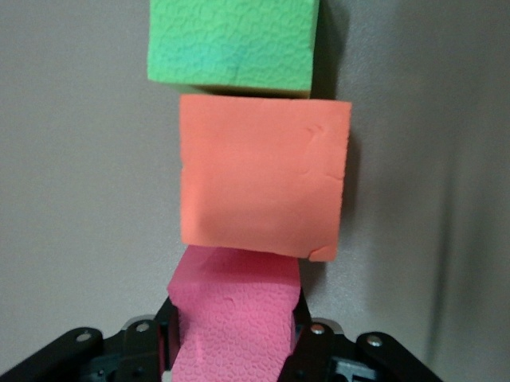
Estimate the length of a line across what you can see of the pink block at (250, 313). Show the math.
Physical size: about 4.8 cm
Opposite edges: (179, 313), (291, 313)
Size in the image = 291 - 179 = 112 px
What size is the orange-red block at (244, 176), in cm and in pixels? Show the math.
Physical size: about 6.0 cm
Opposite edges: (182, 174), (343, 181)
Size in the image = sqrt((343 - 182)^2 + (181 - 174)^2) = 161 px
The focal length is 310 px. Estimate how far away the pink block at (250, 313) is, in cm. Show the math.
Distance = focal length * physical size / size in the image = 310 * 4.8 / 112 = 13.3 cm
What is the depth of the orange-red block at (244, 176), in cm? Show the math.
Distance = focal length * physical size / size in the image = 310 * 6.0 / 161 = 11.6 cm
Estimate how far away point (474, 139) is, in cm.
15.8
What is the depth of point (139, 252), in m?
0.190
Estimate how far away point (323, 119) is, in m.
0.107
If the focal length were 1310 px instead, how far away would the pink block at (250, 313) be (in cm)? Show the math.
Distance = focal length * physical size / size in the image = 1310 * 4.8 / 112 = 56.1 cm
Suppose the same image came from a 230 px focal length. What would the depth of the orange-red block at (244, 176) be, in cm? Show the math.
Distance = focal length * physical size / size in the image = 230 * 6.0 / 161 = 8.6 cm
